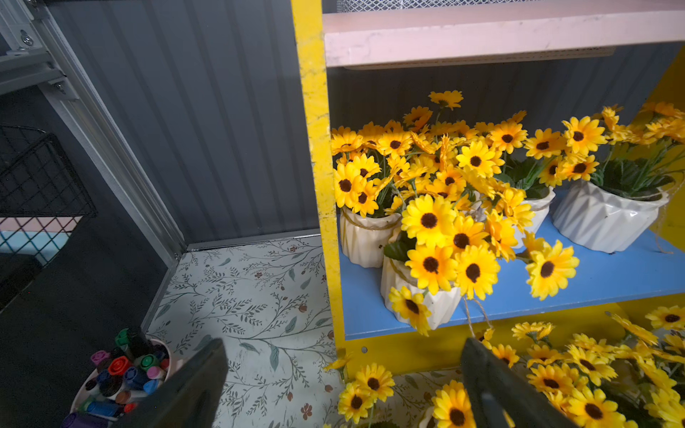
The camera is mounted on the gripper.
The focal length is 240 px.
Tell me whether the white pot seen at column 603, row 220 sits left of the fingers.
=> no
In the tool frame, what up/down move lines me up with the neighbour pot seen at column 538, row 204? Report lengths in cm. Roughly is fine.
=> The TCP, moving up or down in the end effector's frame to center on the neighbour pot seen at column 538, row 204, needs to go 4 centimetres down.
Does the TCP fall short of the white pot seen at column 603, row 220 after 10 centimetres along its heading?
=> yes
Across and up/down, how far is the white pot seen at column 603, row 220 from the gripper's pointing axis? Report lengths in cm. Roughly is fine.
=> To center the white pot seen at column 603, row 220 on the tool axis, the gripper moves 35 centimetres to the right and 6 centimetres down.
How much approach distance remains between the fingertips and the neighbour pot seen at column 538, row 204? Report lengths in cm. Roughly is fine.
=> Approximately 22 centimetres.
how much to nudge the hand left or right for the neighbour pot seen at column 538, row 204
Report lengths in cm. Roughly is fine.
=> For the neighbour pot seen at column 538, row 204: 25 centimetres to the right.
